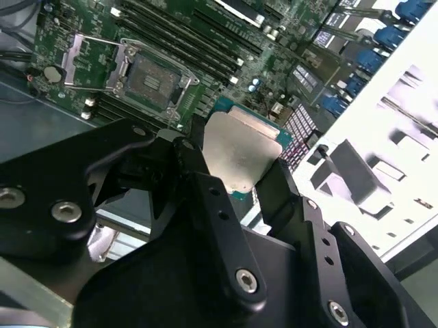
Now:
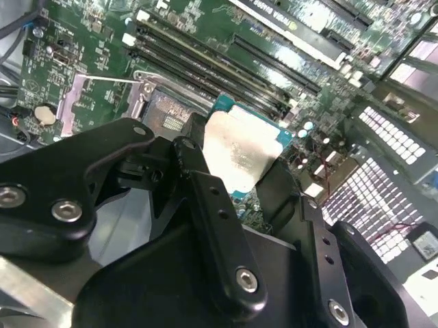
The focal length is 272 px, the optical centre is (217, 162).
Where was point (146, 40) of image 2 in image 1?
[129, 14]
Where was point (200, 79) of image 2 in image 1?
[171, 45]
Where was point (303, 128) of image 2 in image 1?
[252, 83]
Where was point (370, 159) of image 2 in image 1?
[301, 105]
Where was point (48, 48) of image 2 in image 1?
[56, 19]
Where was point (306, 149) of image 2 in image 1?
[257, 103]
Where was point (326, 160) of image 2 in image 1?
[273, 111]
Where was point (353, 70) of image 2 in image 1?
[272, 29]
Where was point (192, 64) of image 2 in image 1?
[164, 33]
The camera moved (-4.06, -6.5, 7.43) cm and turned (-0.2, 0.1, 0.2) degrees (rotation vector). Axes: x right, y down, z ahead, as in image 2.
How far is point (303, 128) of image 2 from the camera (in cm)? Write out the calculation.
In image 1: (252, 83)
Lens distortion: small
With the camera's turn undone = (252, 83) rotated by (0.2, -0.1, -0.2) degrees = (251, 82)
Shift in x = 251 − 303 = -52 px
Pixels from centre = 251 − 217 = 34 px
Depth = (focal length × move right − pixels from centre × move ahead) ÷ shift = (272 × (-4.06) − 34 × 7.43) ÷ (-52) = (-1104.32 − 252.62) ÷ (-52) = -1356.94 ÷ (-52) = 26.1 cm
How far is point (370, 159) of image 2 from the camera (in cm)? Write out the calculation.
In image 1: (301, 105)
Lens distortion: small
With the camera's turn undone = (301, 105) rotated by (0.2, -0.1, -0.2) degrees = (300, 104)
Shift in x = 300 − 370 = -70 px
Pixels from centre = 300 − 217 = 83 px
Depth = (focal length × move right − pixels from centre × move ahead) ÷ shift = (272 × (-4.06) − 83 × 7.43) ÷ (-70) = (-1104.32 − 616.69) ÷ (-70) = -1721.01 ÷ (-70) = 24.6 cm
